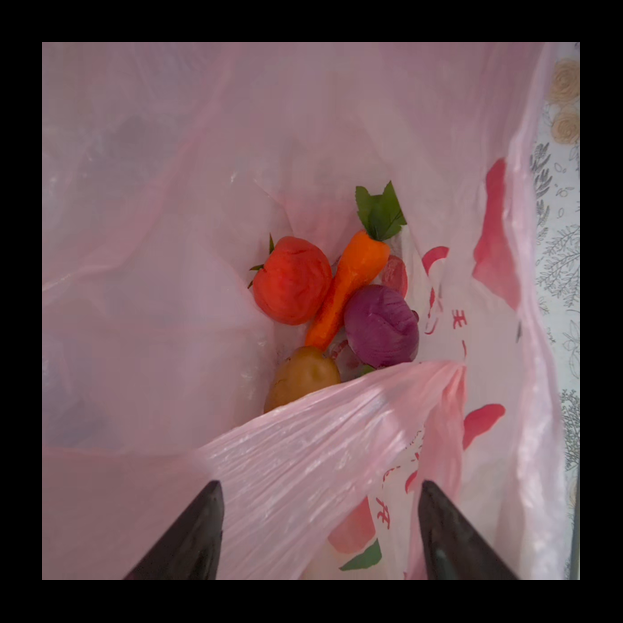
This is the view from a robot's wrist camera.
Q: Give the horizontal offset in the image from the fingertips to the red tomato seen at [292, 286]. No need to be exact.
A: left: 2 cm
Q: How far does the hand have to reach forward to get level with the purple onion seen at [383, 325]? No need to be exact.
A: roughly 15 cm
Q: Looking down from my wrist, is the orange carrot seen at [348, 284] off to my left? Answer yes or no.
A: no
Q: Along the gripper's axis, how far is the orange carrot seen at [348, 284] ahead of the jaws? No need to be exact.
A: roughly 18 cm
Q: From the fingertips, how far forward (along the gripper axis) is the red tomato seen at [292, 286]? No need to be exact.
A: roughly 18 cm
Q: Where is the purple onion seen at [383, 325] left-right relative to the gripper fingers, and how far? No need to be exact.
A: right: 5 cm
